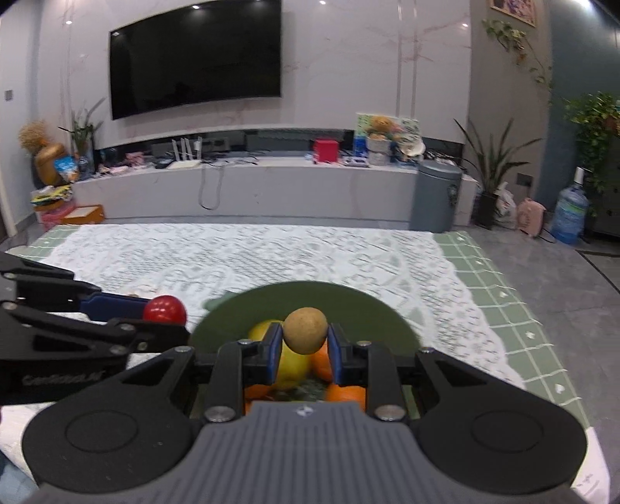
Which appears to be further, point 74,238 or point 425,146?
point 425,146

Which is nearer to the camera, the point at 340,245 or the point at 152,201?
the point at 340,245

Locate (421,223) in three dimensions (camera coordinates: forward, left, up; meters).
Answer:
(1.475, -0.623, 0.202)

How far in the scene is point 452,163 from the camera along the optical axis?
1.53 meters

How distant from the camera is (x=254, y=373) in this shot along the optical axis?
0.09 metres

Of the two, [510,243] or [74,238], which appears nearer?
[74,238]

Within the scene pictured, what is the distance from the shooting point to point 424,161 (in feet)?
4.53

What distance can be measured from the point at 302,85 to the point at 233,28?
0.57m

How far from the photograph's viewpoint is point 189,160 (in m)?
1.71

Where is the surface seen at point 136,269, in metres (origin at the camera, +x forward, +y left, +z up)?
(0.462, 0.305, -0.015)

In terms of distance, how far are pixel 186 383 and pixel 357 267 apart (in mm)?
417

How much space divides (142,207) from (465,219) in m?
2.09

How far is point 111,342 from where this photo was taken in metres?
0.10

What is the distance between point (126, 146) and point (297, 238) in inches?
79.16

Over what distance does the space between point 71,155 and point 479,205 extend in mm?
3071

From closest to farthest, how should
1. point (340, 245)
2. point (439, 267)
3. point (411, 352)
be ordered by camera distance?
point (411, 352) → point (439, 267) → point (340, 245)

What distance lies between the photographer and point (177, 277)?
443 mm

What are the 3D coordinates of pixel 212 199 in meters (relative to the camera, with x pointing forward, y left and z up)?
(1.649, 0.553, 0.369)

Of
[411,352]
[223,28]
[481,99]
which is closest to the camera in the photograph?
[411,352]

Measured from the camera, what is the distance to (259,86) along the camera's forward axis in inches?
57.26

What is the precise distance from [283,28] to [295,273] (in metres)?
1.66

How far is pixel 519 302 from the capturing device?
1.248ft

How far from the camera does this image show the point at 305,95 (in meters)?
1.55
